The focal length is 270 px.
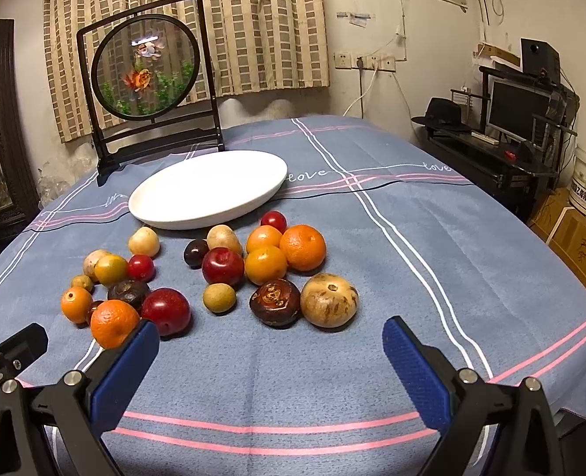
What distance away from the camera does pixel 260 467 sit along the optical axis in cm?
10.7

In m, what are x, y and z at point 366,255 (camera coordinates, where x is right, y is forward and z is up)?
(0.076, 0.271, -0.018)

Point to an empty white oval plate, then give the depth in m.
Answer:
(208,190), 0.429 m

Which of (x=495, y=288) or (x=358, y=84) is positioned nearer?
(x=495, y=288)

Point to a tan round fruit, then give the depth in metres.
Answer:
(329, 300), 0.190 metres

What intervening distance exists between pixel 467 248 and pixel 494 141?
1017mm

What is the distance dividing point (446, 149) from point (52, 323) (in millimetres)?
1418

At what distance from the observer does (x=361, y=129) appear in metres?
0.653

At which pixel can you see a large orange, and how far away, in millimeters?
(114,323), 167 millimeters

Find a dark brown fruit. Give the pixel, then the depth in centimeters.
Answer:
[275,303], 20.5 centimeters

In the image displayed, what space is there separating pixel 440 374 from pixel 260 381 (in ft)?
0.420

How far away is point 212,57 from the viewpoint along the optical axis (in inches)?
39.93

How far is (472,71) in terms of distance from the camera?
3.684 ft

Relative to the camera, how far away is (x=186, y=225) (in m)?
0.308

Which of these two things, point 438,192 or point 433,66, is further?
point 433,66

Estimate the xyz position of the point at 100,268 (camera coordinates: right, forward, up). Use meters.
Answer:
(-0.204, 0.234, -0.032)

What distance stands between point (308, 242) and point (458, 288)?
0.502 feet

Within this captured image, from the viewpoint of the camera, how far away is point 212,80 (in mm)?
579

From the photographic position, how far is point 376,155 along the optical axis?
0.502 metres

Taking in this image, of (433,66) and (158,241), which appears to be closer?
(158,241)

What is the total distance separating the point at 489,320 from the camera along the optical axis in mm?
181

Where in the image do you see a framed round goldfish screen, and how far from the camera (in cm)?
[146, 71], 51.7 cm

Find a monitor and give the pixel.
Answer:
(517, 106)
